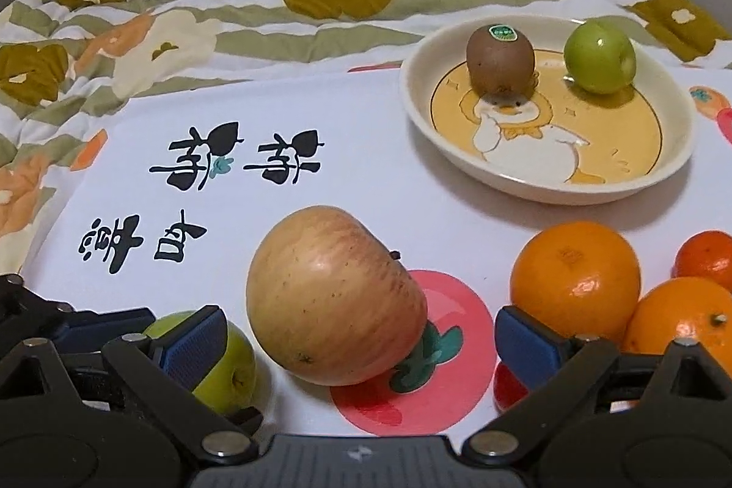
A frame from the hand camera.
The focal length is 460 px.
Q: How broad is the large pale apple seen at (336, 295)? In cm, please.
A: That'd be about 6.9 centimetres.
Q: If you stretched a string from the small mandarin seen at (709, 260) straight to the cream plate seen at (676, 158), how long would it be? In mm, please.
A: About 65 millimetres apart.
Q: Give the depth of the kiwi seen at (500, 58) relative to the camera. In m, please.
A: 0.277 metres from the camera.
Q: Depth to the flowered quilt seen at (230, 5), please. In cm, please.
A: Its depth is about 90.0 centimetres.
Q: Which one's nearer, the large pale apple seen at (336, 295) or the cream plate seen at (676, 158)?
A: the large pale apple
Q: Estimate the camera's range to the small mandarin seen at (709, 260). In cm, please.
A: It's roughly 16.6 centimetres from the lens.
